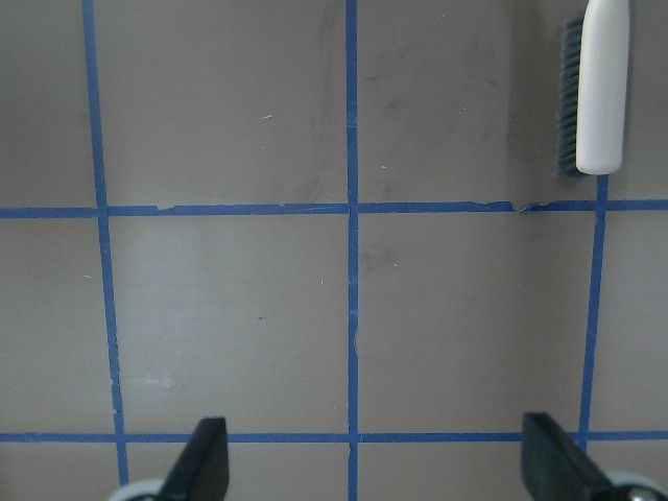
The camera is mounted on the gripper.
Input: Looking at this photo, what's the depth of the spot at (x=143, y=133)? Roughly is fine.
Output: ~18 in
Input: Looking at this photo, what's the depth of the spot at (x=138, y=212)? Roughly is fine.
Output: ~18 in
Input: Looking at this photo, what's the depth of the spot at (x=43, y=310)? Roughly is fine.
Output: ~19 in
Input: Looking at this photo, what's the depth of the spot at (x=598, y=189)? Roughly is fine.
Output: ~18 in
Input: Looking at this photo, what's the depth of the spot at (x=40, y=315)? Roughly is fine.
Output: ~19 in
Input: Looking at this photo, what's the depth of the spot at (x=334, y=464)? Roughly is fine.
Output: ~20 in
